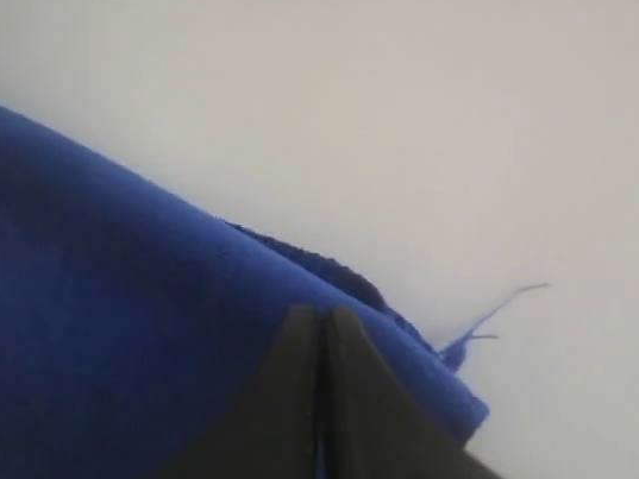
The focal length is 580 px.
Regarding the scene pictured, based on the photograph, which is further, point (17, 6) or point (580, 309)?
point (17, 6)

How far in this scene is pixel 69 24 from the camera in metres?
0.183

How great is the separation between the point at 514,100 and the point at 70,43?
136 millimetres

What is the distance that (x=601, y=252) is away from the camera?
14.9cm

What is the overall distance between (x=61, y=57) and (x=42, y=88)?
11 millimetres

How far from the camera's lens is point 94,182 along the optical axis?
15.4 centimetres

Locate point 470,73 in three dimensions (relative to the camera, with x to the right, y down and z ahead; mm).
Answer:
(42, -46, 159)

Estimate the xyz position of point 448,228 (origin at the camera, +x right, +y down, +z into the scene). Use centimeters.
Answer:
(3.4, -0.3, 15.6)

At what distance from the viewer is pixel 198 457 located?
7.0 cm

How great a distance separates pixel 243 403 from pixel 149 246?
0.076m

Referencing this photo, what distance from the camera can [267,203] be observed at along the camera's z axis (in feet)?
0.543

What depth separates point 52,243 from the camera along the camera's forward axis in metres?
0.157

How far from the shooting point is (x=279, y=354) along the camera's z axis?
0.096 m

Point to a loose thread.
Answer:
(499, 306)

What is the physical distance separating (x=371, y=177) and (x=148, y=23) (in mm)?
86

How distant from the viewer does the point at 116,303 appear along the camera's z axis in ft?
0.499
